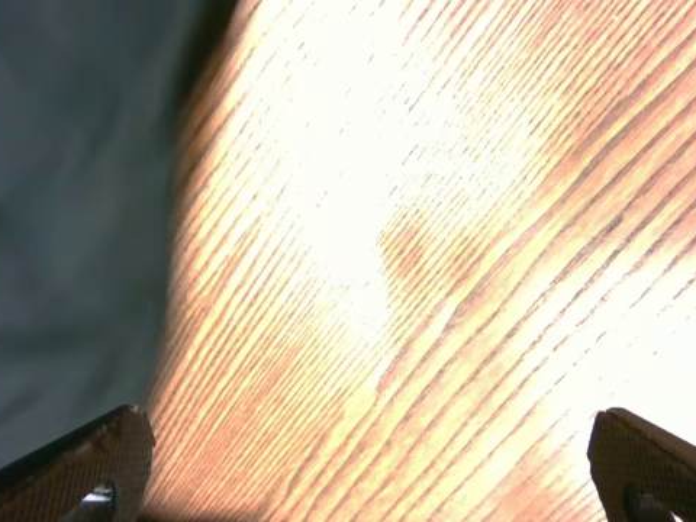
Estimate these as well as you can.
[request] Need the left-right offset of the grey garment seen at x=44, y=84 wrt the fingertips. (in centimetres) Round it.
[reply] left: 16 cm
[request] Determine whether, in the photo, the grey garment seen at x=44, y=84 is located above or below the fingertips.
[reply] above
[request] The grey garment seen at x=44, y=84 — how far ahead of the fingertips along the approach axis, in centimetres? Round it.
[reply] 17 cm
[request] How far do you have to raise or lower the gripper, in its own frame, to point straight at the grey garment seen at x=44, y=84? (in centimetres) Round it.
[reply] up: 5 cm
